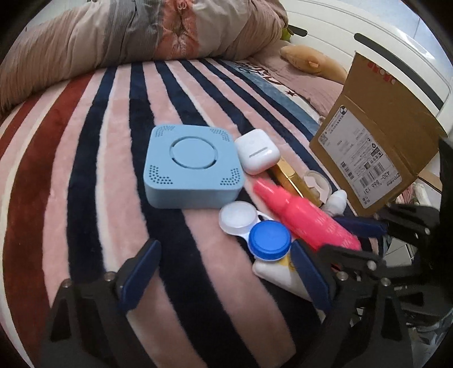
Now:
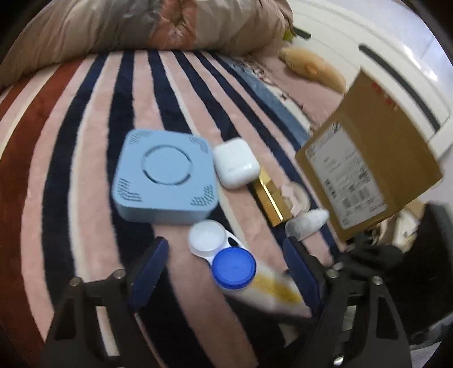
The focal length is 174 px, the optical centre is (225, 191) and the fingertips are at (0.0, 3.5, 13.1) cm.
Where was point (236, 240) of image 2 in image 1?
[266, 217]
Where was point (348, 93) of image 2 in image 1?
[348, 77]
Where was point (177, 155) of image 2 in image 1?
[201, 144]
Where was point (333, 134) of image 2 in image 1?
[342, 117]
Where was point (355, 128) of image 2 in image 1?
[360, 108]
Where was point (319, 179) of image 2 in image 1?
[335, 162]
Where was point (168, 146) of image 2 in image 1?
[192, 137]
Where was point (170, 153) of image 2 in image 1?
[194, 143]
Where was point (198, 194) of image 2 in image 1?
[226, 176]
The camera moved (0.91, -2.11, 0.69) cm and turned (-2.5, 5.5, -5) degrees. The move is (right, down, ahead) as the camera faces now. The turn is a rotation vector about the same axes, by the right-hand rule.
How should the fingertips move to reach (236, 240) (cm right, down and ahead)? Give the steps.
In image 1: (266, 217)
Lens distortion: small
Without the rotation = (266, 217) rotated by (2.5, -5.5, 5) degrees = (247, 212)
Disparity in y = 212 - 240 = -28 px
Pixels from centre = 212 - 191 = 21 px
Depth = (focal length · move down - pixels from centre · move ahead) / disparity = (174 · (-2.11) - 21 · 0.69) / (-28) = (-367.14 - 14.49) / (-28) = -381.63 / (-28) = 13.6 cm
Right of the camera = (x - centre x) · depth / focal length = (236 - 225) · 13.6 / 174 = 0.9 cm
Down from the camera = (y - centre y) · depth / focal length = (240 - 191) · 13.6 / 174 = 3.8 cm
Offset = (right, down, depth) - fingertips = (0.9, 3.8, 13.6) - (0.0, 3.5, 13.1) = (0.9, 0.3, 0.5) cm
Would closing now pinch that exact spot? yes
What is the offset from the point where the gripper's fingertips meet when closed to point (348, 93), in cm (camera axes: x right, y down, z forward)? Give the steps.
In image 1: (348, 77)
Lens distortion: too large to triangulate
Estimated depth ≈ 14.6 cm
Right of the camera ≈ 14.9 cm
Down from the camera ≈ -11.9 cm
Offset = (right, down, depth) - fingertips = (14.9, -11.9, 14.6) - (0.0, 3.5, 13.1) = (14.9, -15.4, 1.5) cm
Would closing now pinch that exact spot? no
